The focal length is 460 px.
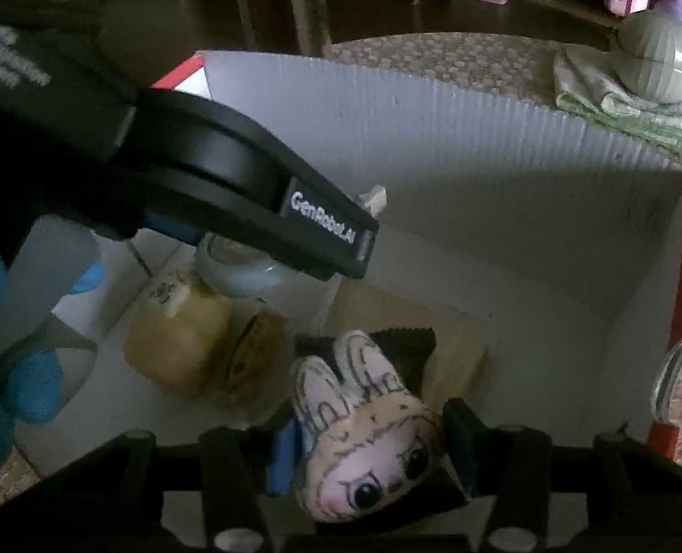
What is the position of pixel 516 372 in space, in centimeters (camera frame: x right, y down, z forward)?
(8.8, 4.8, 21.9)

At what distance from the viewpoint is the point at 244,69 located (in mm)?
248

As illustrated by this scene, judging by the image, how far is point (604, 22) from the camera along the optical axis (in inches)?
48.72

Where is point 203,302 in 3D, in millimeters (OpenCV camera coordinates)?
(-68, 12, 222)

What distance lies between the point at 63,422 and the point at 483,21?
1.791 m

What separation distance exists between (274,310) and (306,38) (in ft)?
0.704

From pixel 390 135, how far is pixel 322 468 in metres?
0.174

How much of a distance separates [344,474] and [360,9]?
193.6 centimetres

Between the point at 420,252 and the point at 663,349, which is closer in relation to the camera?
the point at 663,349

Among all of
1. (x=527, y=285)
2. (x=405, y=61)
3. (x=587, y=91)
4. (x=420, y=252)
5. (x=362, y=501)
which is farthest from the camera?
(x=405, y=61)

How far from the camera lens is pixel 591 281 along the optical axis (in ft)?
0.727

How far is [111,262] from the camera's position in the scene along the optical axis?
0.256 metres

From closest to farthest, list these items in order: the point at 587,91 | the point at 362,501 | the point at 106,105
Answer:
the point at 106,105
the point at 362,501
the point at 587,91

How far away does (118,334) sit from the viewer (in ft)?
0.873

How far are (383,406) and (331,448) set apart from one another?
18 millimetres

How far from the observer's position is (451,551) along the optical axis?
0.174 ft

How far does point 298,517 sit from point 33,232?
165mm

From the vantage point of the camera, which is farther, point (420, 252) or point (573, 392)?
point (420, 252)

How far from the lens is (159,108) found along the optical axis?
0.081 metres

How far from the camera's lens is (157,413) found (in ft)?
0.759

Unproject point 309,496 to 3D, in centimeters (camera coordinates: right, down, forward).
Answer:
(-0.9, 5.8, 11.3)

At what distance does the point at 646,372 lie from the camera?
0.414 ft

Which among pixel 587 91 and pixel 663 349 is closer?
pixel 663 349
